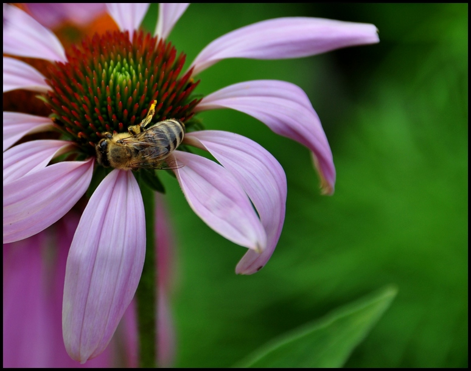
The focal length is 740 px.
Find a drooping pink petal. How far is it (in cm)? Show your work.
Location: (104, 264)
Edge pixels: (80, 361), (126, 171)
Size in pixels = √((126 - 80)² + (361 - 171)²) = 195 px
Real size ≈ 2.8 cm
Distance from the camera = focal length · real size / size in pixels = 740 · 2.8 / 195 = 10.6 cm
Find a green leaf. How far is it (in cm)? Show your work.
Location: (325, 336)
Edge pixels: (236, 365), (397, 291)
Size in pixels = √((397 - 236)² + (365 - 291)²) = 177 px
Real size ≈ 3.1 cm
Distance from the camera = focal length · real size / size in pixels = 740 · 3.1 / 177 = 13.0 cm
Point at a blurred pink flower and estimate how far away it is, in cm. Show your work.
Location: (47, 295)
Edge pixels: (3, 300), (168, 304)
Size in pixels = √((168 - 3)² + (304 - 300)²) = 165 px
Real size ≈ 3.3 cm
Distance from the camera = focal length · real size / size in pixels = 740 · 3.3 / 165 = 14.8 cm
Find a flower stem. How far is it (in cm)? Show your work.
Location: (148, 287)
Edge pixels: (143, 181), (146, 365)
Size in pixels = √((146 - 143)² + (365 - 181)²) = 184 px
Real size ≈ 3.1 cm
Distance from the camera = focal length · real size / size in pixels = 740 · 3.1 / 184 = 12.5 cm
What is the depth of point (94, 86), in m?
0.13
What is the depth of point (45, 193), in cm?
11.0
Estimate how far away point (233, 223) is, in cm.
10.3
